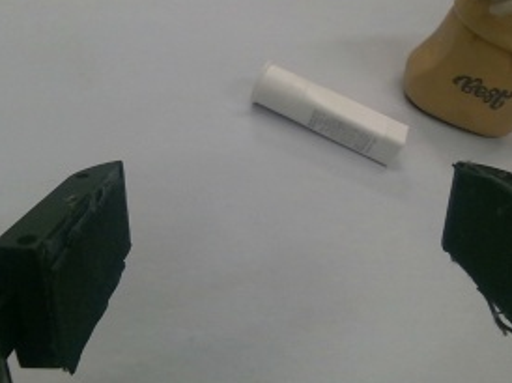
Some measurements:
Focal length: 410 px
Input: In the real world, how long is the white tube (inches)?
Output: 3.5in
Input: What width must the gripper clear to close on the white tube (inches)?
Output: 1.0in
